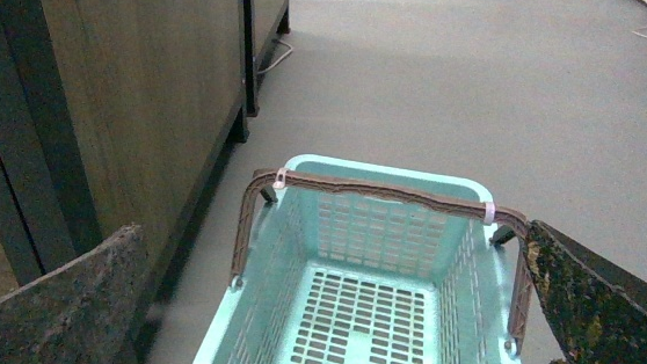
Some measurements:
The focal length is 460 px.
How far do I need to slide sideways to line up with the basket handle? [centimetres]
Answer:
Left 2.7 cm.
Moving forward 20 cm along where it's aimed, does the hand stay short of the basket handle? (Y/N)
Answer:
Y.
